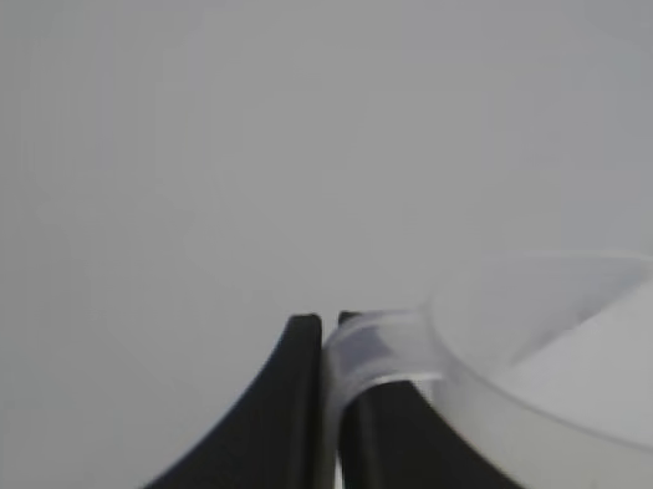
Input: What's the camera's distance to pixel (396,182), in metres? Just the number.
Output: 0.449
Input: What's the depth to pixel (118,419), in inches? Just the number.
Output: 16.8
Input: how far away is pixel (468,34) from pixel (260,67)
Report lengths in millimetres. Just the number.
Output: 151
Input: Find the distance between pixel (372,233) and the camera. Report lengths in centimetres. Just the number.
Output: 45.2
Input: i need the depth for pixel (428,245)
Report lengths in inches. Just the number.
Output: 18.5
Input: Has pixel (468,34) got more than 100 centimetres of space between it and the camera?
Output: Nope.
